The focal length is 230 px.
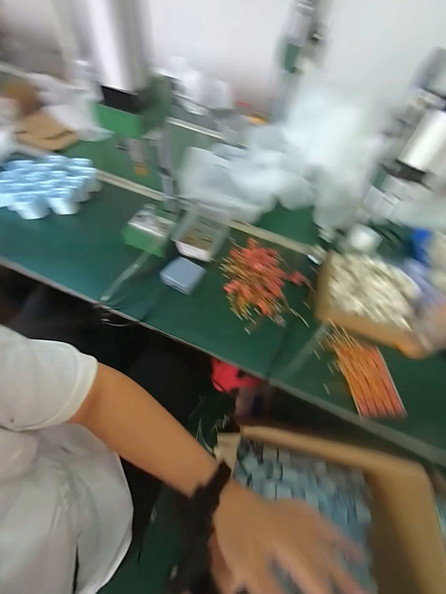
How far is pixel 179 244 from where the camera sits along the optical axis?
601 mm

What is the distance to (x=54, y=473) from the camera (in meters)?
0.312

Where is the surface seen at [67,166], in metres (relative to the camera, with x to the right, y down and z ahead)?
(-0.483, -0.405, 0.724)

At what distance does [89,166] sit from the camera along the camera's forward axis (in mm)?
752

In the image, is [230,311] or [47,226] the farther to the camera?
[47,226]

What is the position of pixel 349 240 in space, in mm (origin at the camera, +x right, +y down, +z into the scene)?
(357, -159, 655)

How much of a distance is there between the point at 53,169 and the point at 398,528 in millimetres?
1503

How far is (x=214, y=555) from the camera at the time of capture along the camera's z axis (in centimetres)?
38.4

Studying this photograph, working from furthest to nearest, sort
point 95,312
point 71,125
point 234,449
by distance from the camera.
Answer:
point 71,125
point 95,312
point 234,449

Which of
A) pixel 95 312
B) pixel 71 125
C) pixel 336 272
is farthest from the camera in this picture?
pixel 71 125

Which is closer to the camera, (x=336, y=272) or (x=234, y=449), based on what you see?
(x=336, y=272)

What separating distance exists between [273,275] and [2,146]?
1.028 m

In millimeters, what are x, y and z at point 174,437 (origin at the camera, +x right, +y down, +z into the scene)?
(-76, 220, 366)

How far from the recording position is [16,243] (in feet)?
2.243

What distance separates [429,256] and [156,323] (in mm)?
828

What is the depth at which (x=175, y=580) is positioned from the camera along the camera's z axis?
1.222ft

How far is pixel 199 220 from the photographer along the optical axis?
71.8 cm

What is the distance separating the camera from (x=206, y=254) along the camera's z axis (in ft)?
2.037

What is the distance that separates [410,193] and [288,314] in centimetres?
38.6

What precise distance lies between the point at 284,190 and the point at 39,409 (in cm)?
74.5

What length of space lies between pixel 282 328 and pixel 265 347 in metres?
0.060

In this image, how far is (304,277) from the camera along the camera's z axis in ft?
2.099

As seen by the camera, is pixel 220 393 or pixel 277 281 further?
pixel 220 393
